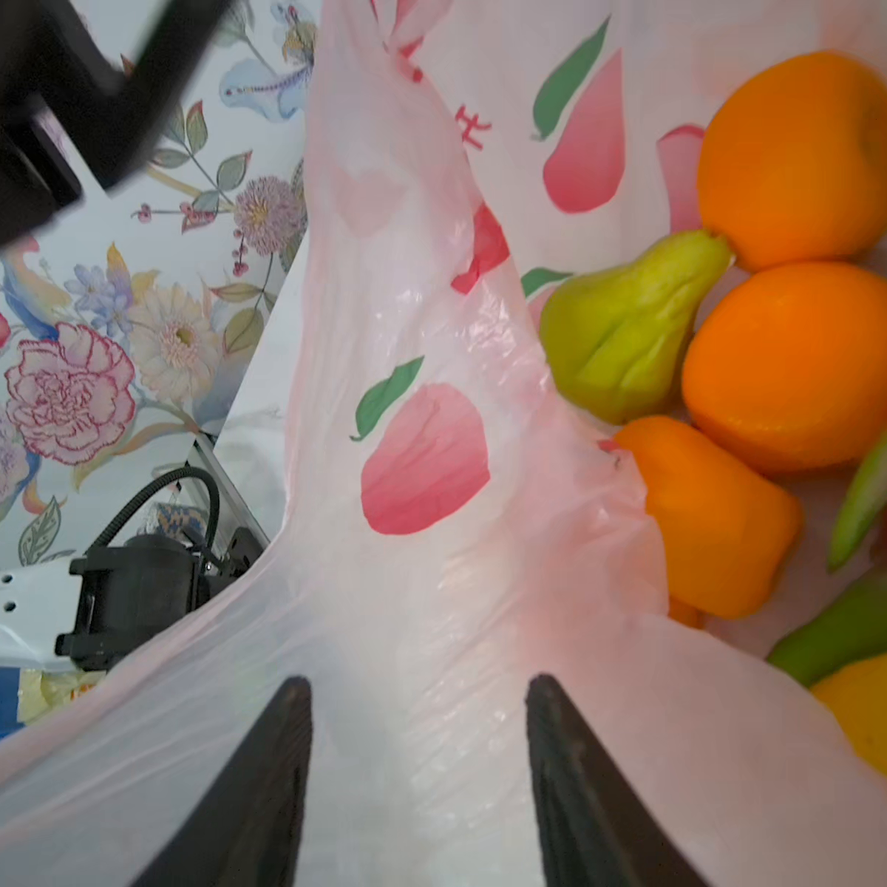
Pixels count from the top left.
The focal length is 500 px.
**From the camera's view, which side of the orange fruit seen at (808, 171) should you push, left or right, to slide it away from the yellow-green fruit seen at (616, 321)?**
left

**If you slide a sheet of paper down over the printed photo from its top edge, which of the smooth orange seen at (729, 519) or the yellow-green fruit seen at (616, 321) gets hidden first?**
the yellow-green fruit

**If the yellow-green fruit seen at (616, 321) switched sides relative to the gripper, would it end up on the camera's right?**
no

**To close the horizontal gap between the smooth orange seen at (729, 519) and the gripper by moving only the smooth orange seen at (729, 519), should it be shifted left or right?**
left

